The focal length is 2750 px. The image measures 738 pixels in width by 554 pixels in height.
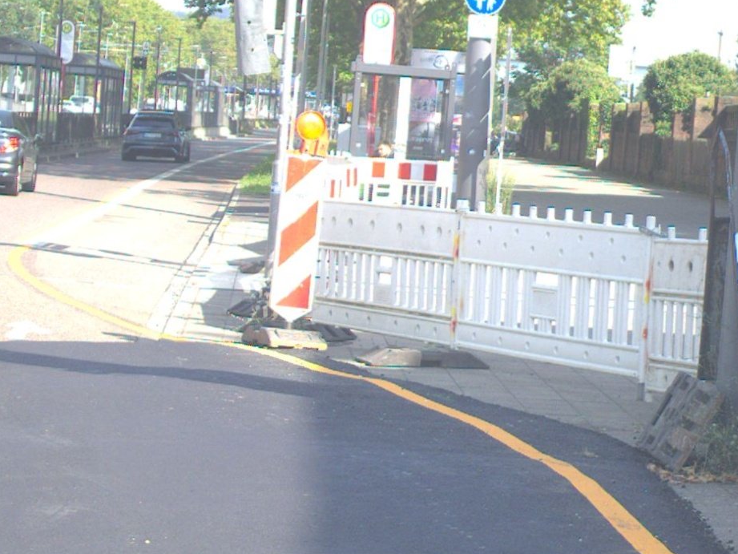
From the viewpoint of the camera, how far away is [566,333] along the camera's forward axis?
1738cm

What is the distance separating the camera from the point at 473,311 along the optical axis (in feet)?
60.7

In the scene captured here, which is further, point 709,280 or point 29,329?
point 29,329

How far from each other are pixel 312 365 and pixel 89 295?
604cm

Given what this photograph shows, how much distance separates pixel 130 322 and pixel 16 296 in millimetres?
1634

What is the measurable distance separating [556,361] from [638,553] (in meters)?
9.16

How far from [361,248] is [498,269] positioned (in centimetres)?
210

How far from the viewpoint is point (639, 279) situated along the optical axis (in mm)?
16748

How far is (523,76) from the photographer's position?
39.1 m

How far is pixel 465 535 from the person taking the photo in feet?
33.0

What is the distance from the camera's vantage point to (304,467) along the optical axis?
37.9 ft

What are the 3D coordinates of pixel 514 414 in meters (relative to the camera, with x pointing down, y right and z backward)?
(0.72, 0.76, -14.43)

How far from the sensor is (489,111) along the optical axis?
40.0m

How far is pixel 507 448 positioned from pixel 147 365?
4491mm

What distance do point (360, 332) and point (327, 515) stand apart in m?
9.77

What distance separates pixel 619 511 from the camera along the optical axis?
10863mm

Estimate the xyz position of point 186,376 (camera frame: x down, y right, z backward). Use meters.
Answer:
(0.57, -1.07, -16.09)

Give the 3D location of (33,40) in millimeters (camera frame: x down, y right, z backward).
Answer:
(-6527, -9338, -76590)

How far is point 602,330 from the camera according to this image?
1711 centimetres
